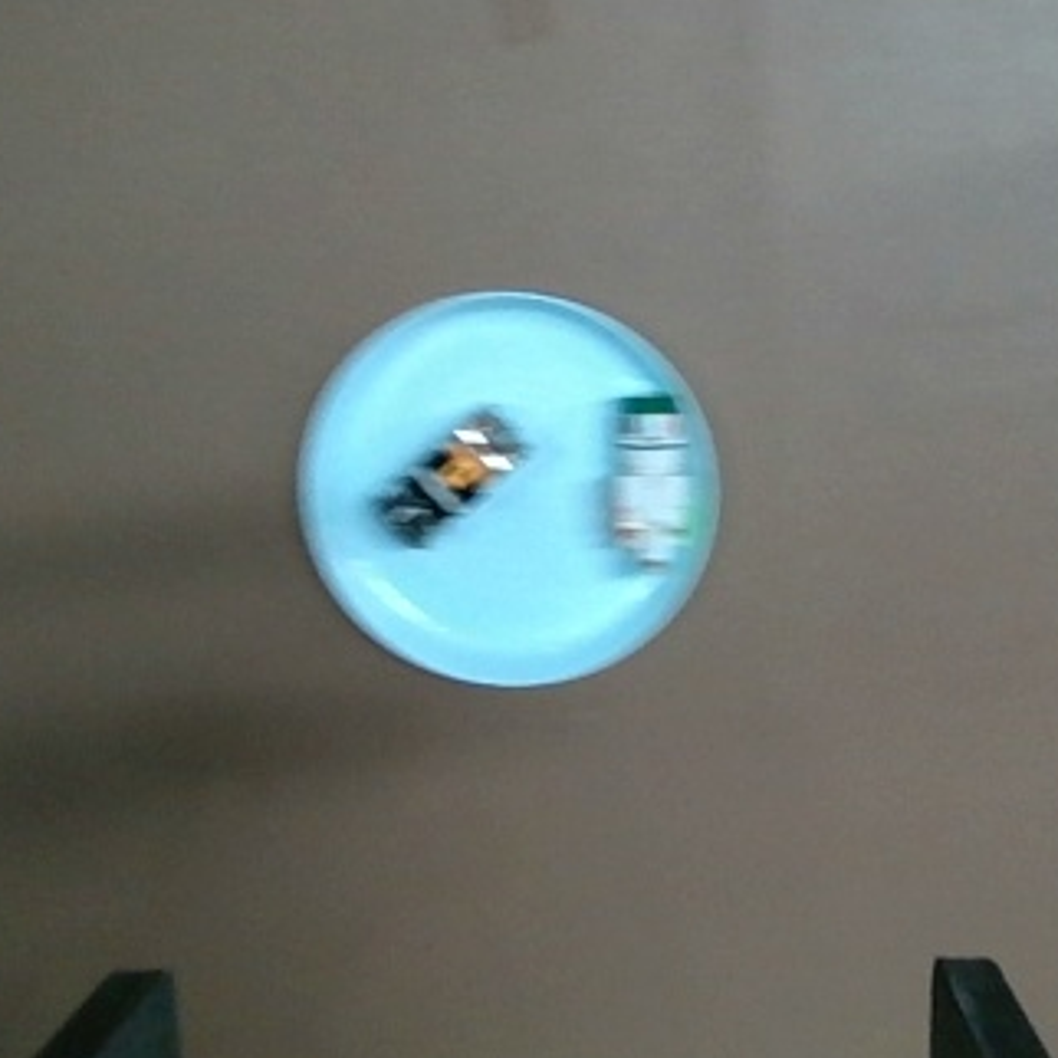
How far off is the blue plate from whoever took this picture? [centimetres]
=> Looks like 61 centimetres.
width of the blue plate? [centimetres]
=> Around 19 centimetres across.
